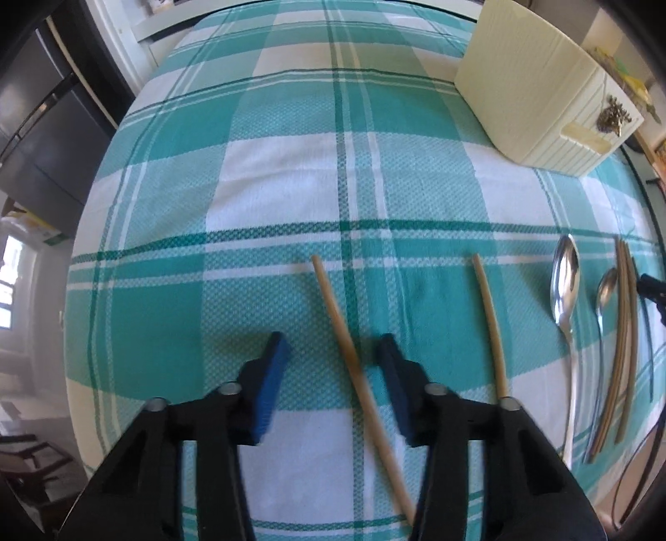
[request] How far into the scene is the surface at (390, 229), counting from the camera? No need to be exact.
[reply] 0.14 m
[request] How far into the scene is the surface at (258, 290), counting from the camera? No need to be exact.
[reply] 0.13 m
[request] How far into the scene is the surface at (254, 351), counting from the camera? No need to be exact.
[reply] 0.12 m
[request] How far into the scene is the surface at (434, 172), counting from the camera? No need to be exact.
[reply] 0.15 m
